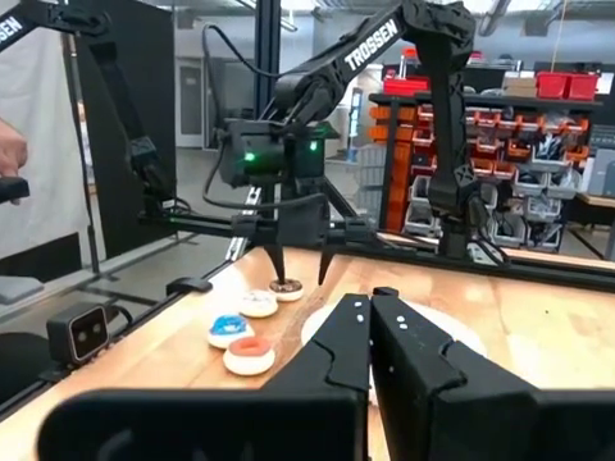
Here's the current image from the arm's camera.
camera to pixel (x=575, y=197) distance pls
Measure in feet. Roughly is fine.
7 ft

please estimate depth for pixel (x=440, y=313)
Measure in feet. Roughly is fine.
2 ft

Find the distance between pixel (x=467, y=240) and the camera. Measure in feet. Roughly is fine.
2 ft

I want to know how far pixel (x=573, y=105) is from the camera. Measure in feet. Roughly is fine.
6 ft

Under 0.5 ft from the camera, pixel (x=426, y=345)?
yep

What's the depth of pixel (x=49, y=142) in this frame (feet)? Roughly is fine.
8 ft

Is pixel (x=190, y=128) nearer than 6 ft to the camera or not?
nope

